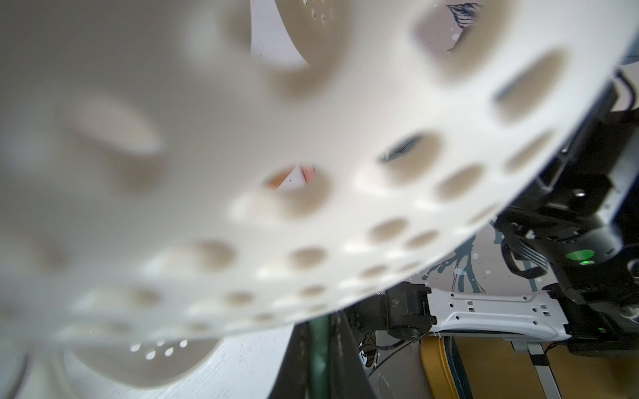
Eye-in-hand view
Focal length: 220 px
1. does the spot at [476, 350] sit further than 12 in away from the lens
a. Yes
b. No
a.
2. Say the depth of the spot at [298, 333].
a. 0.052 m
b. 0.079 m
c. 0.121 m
b.
